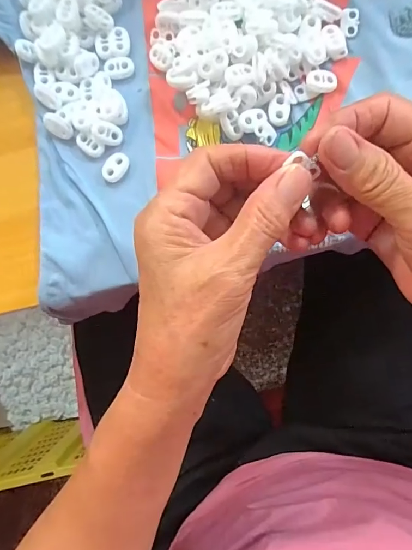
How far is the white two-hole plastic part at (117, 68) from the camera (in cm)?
29.0
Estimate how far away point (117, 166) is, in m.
0.284
